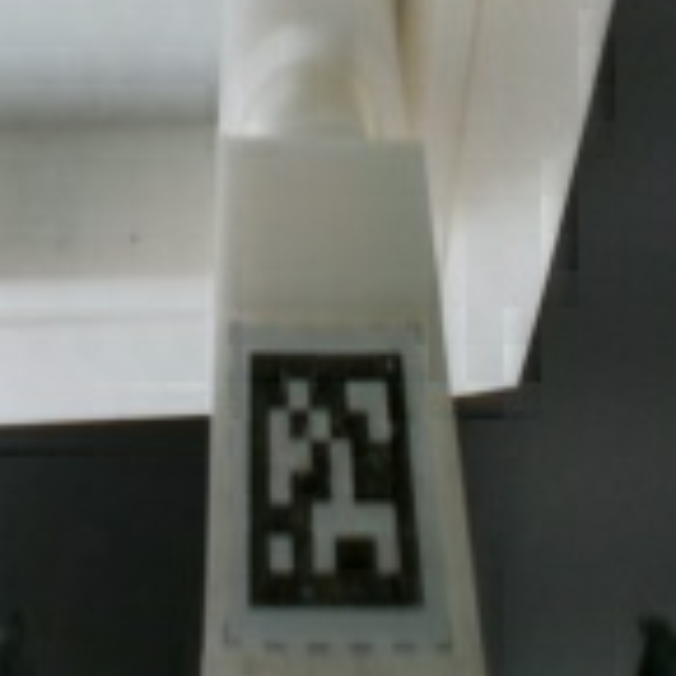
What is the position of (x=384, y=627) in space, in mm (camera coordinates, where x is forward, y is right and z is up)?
(85, 5, -19)

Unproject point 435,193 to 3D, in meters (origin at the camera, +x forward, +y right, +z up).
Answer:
(0.140, 0.018, 0.015)

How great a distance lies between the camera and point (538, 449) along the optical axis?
0.236 metres

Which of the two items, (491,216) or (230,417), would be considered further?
(491,216)

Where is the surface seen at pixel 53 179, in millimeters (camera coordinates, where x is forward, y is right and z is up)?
(153, -61, 19)

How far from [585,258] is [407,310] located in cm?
10.9

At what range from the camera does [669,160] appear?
18.1 cm

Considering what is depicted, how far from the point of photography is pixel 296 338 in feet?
0.323

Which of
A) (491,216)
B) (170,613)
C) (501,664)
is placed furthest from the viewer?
(501,664)

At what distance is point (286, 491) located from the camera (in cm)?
9.0

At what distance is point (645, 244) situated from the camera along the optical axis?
0.639 feet

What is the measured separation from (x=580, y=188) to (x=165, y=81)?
100mm

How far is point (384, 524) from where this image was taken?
9.0 centimetres

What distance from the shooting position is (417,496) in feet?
0.301

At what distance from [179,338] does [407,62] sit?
0.057m

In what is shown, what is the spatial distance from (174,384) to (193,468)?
0.234 feet

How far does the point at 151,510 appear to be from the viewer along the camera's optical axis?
0.241m

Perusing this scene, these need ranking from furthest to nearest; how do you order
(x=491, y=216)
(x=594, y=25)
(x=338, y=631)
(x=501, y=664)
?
(x=501, y=664) > (x=491, y=216) > (x=594, y=25) > (x=338, y=631)

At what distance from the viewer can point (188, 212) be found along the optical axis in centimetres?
15.2

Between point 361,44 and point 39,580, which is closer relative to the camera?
point 361,44

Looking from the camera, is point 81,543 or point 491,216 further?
point 81,543

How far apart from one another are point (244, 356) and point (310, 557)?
18mm

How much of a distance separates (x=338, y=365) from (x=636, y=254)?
0.126m
